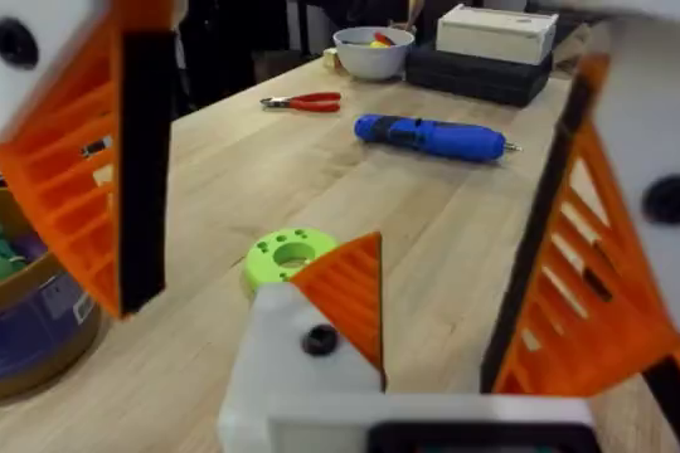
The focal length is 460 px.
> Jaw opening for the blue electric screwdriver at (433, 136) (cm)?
Approximately 4.6 centimetres.
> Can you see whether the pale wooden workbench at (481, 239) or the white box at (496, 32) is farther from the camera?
The white box sits farther back.
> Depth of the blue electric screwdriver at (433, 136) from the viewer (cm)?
About 60.5 centimetres from the camera.
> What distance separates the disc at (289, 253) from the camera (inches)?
Looks like 17.2 inches.
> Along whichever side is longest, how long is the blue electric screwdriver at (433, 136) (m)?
About 0.211 metres.
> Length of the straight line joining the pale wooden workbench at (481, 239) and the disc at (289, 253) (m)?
About 0.197 metres.
